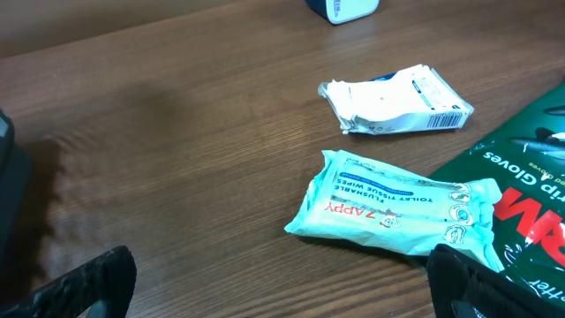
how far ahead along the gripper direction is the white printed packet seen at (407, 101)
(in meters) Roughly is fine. 0.19 meters
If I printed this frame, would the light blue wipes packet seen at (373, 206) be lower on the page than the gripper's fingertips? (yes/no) no
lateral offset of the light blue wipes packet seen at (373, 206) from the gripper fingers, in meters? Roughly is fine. right by 0.06 meters
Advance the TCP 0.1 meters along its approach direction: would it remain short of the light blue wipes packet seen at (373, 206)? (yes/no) no
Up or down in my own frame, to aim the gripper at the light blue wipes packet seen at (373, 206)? down
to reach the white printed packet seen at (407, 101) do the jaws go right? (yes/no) yes
